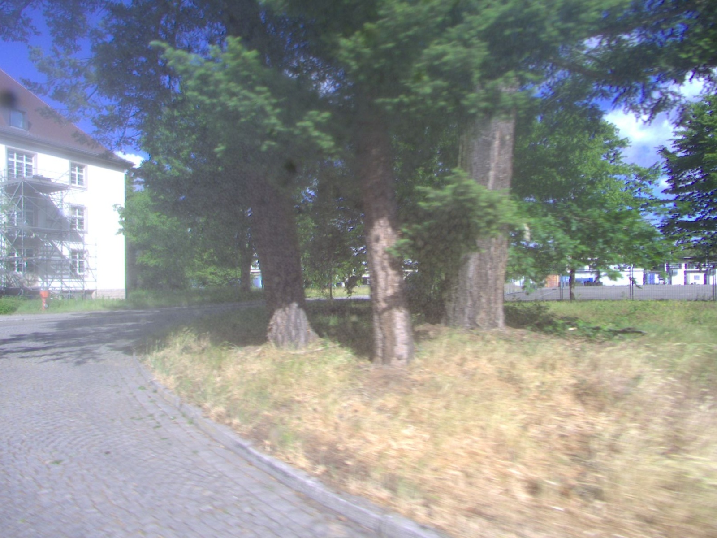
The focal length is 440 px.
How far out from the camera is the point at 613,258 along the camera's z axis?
7766 millimetres

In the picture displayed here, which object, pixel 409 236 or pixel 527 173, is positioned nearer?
pixel 409 236

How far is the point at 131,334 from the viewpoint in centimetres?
1385

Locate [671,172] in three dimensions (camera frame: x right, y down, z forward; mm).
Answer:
(15385, -4566, 22474)

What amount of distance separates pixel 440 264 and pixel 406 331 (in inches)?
37.2

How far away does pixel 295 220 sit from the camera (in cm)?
708

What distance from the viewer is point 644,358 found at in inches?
227

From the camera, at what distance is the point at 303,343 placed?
6.87m

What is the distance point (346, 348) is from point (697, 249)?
77.8ft

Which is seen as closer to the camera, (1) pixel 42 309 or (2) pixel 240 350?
(2) pixel 240 350

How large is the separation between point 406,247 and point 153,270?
5240 cm

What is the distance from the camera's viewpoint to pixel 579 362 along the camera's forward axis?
5940 mm

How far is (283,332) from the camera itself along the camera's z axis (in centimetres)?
676

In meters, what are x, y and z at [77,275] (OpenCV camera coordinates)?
(-23.22, 0.52, 35.40)

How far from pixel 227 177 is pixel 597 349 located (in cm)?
682

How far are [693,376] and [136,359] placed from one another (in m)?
9.16

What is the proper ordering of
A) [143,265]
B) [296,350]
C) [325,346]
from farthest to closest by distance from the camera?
[143,265] > [325,346] > [296,350]

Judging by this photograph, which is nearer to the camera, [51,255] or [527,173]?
[527,173]

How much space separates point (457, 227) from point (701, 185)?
19656mm

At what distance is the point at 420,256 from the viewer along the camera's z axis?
5588 millimetres

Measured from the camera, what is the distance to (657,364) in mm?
5906

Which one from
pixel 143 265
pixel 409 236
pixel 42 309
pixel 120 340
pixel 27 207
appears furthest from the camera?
pixel 143 265

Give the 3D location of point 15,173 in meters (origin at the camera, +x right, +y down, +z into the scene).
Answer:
(-25.45, -6.81, 31.68)
